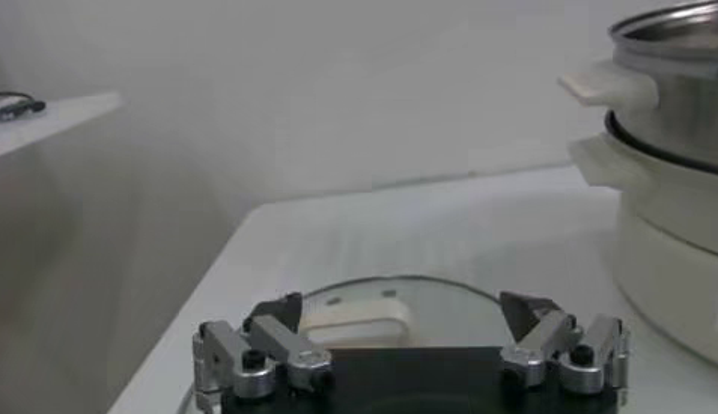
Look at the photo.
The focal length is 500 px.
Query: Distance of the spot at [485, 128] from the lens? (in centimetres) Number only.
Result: 69.1
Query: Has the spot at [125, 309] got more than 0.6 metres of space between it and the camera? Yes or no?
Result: yes
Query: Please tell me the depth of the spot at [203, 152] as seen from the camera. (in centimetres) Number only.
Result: 74.9
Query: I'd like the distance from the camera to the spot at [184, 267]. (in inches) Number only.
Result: 32.9
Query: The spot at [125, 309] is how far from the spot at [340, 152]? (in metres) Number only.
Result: 0.484
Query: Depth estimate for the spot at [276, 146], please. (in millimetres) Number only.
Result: 735
